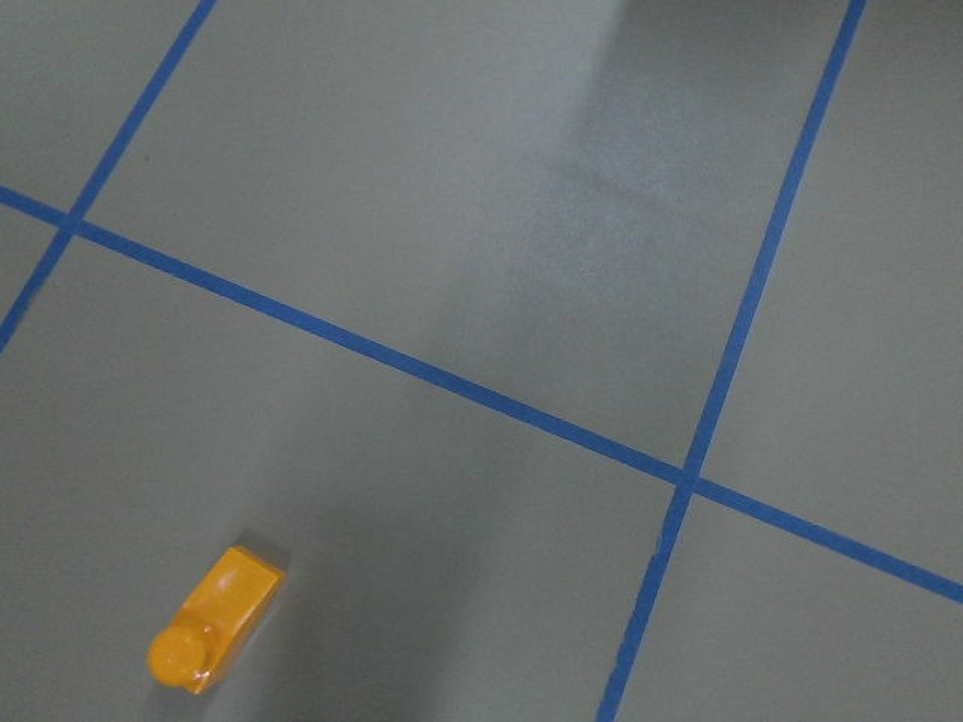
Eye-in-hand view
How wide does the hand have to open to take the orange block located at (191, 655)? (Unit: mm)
36 millimetres
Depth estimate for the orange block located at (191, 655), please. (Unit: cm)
Estimated at 32.4 centimetres.
